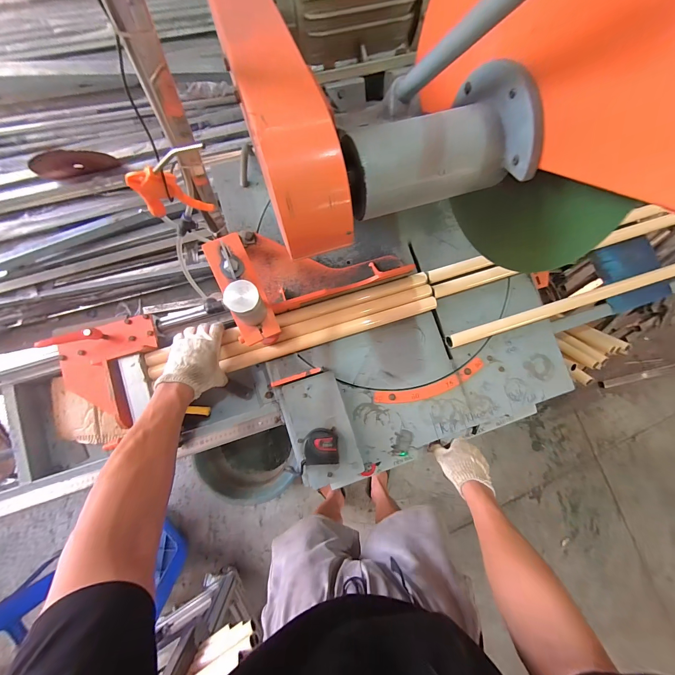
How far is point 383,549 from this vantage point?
2.257 ft

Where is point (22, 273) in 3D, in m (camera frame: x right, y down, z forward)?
(-1.195, -0.244, 1.175)

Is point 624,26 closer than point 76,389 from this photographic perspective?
Yes

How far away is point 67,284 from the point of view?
1.24m

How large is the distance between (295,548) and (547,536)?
1.18 metres

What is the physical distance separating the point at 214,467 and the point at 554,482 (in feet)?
4.63

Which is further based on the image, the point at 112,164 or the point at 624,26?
the point at 112,164

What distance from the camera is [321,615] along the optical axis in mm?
351

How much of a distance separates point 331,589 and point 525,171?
2.191ft

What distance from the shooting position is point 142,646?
0.23m

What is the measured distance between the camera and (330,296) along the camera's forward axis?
2.071ft

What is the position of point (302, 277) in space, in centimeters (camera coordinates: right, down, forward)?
(-7.4, -12.6, 65.2)

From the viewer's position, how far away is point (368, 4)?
1.443ft

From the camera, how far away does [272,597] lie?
23.22 inches

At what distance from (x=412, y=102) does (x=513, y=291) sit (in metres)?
0.47

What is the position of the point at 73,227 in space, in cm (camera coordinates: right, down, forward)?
(-99.6, -41.5, 116.6)

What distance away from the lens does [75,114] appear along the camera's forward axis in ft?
3.89

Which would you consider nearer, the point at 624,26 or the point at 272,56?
the point at 624,26

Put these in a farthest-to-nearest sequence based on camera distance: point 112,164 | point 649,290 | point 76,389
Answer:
point 112,164, point 649,290, point 76,389

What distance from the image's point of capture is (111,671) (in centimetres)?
20.3

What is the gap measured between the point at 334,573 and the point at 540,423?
121.7 centimetres

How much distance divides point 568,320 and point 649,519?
133.0cm

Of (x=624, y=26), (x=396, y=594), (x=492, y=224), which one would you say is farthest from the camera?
(x=396, y=594)
